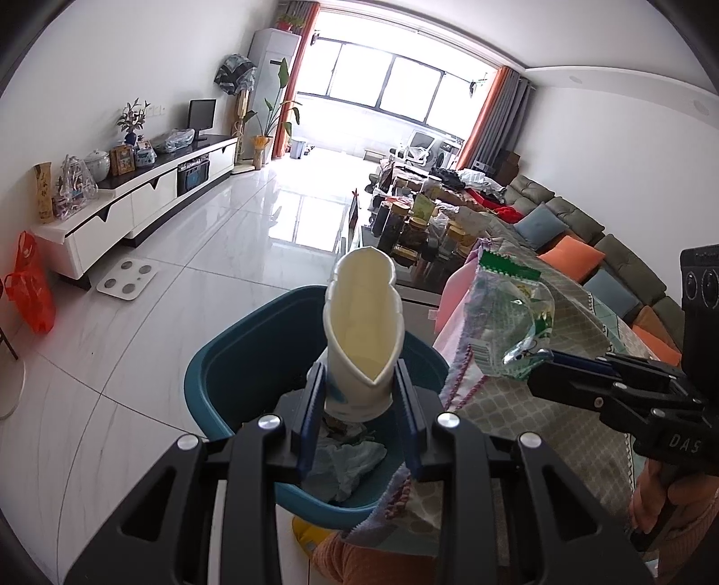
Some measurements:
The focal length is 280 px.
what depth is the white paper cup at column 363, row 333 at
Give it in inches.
About 4.3 inches from the camera.
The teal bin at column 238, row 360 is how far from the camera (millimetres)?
232 millimetres or so.
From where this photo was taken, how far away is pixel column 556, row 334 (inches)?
I'd estimate 10.0 inches.
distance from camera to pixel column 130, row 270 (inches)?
Pixel column 130, row 270 sits about 40.8 inches away.
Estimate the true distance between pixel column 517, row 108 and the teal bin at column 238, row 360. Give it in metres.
Estimated: 4.183 metres.
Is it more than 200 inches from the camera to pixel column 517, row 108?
no
